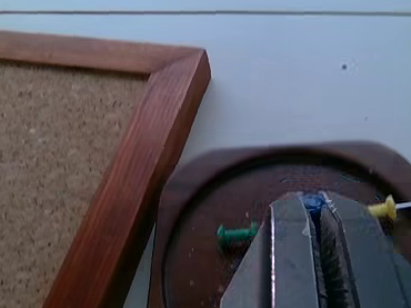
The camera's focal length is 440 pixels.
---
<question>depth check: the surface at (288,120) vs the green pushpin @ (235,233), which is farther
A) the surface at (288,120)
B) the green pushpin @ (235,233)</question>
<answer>A</answer>
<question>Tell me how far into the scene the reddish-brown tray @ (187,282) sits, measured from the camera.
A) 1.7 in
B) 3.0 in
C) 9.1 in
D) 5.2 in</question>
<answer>D</answer>
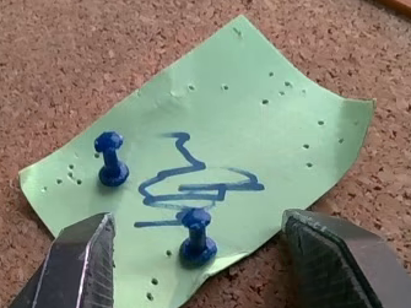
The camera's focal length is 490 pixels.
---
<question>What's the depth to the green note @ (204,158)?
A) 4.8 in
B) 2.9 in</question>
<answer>A</answer>
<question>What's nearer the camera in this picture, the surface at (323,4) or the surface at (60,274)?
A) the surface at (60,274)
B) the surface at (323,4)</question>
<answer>A</answer>
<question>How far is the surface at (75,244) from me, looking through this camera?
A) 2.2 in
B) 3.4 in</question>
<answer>B</answer>
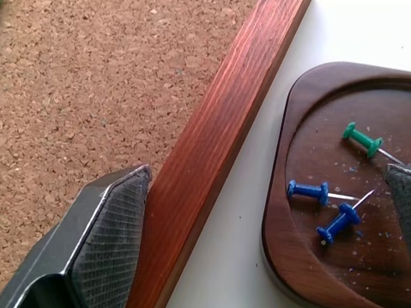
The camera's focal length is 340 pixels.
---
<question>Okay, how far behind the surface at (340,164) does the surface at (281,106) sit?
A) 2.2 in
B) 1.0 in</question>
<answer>B</answer>
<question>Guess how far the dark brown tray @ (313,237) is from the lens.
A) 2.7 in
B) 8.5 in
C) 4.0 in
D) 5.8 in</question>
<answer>C</answer>
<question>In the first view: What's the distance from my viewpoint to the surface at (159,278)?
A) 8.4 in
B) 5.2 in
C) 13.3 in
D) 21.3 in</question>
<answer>B</answer>
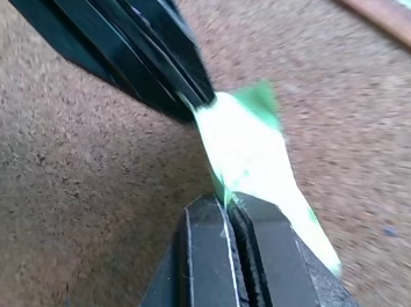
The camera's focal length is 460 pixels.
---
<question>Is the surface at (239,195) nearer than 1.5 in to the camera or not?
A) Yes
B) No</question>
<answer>B</answer>
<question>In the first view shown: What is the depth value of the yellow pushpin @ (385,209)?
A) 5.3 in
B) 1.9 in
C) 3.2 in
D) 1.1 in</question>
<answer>A</answer>
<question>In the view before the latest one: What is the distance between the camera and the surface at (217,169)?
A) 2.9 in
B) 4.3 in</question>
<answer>B</answer>
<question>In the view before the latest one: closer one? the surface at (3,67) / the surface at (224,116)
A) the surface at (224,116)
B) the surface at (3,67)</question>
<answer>A</answer>
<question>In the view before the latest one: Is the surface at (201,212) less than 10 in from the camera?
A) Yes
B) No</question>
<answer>A</answer>
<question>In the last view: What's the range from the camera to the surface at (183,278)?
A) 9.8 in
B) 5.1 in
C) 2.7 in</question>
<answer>C</answer>
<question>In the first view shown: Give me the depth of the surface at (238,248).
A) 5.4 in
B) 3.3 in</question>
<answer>A</answer>
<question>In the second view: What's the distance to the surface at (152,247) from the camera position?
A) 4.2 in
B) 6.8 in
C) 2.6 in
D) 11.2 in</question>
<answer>A</answer>
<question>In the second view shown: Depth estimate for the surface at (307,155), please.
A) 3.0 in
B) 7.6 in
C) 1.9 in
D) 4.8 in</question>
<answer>D</answer>
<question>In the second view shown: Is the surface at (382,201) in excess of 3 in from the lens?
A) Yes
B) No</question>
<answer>A</answer>
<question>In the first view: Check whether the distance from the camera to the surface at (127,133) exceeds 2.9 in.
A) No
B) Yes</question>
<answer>B</answer>
